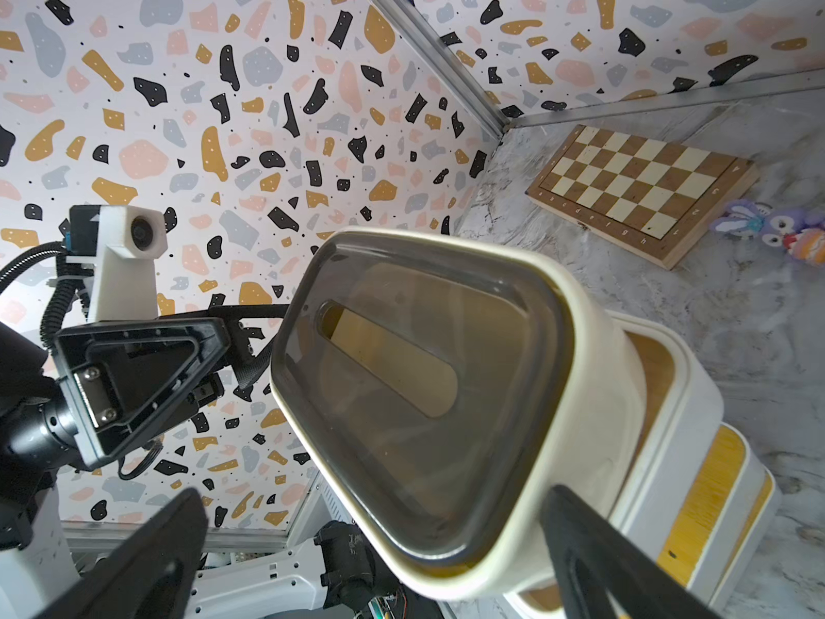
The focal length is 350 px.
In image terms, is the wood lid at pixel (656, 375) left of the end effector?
nope
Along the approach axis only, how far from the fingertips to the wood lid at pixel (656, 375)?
approximately 4.6 cm
